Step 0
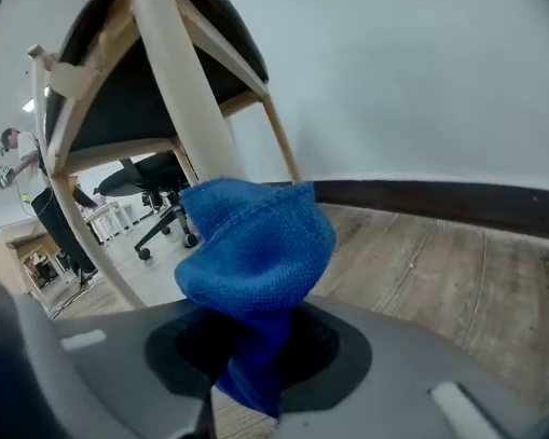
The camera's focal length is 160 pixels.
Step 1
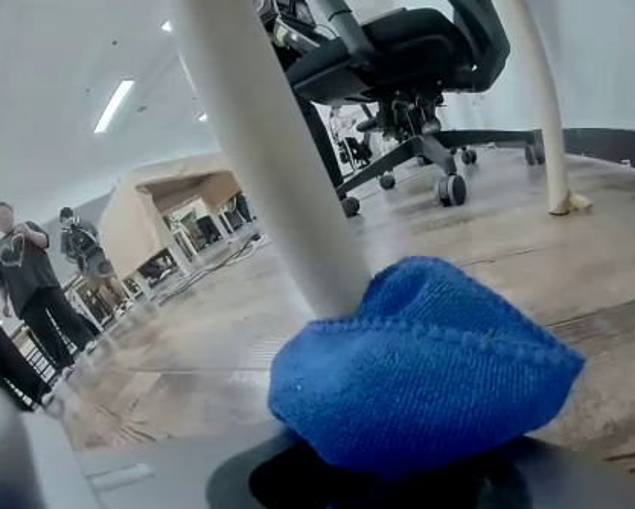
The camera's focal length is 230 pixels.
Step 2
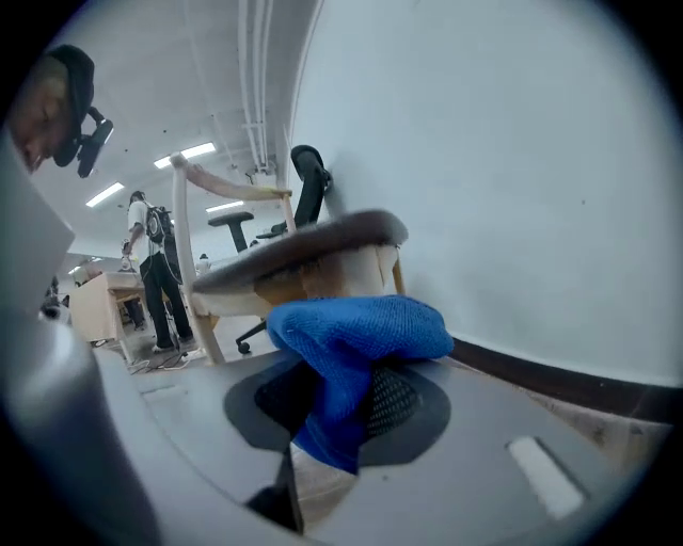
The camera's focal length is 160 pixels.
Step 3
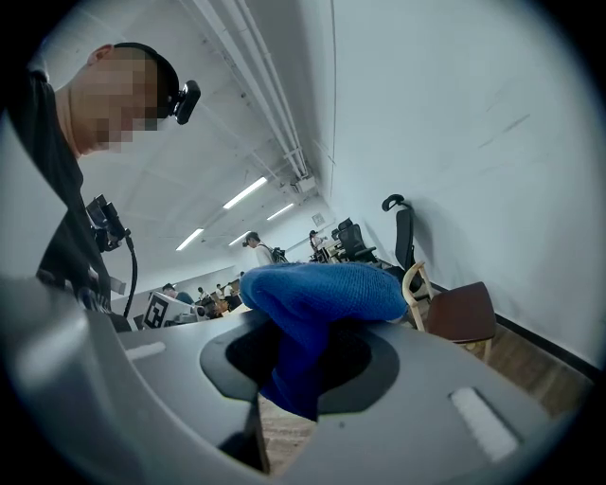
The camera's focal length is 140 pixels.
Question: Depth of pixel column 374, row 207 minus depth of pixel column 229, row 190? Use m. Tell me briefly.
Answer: Approximately -1.774 meters.

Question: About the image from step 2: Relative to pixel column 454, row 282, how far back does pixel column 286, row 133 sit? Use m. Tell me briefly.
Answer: by 1.716 meters

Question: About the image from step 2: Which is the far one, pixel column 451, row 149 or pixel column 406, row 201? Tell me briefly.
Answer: Pixel column 406, row 201, I'd say.

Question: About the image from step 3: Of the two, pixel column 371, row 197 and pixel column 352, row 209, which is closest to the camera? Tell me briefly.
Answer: Pixel column 371, row 197 is in front.

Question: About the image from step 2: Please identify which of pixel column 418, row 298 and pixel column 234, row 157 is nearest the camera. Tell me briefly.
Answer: That would be pixel column 418, row 298.

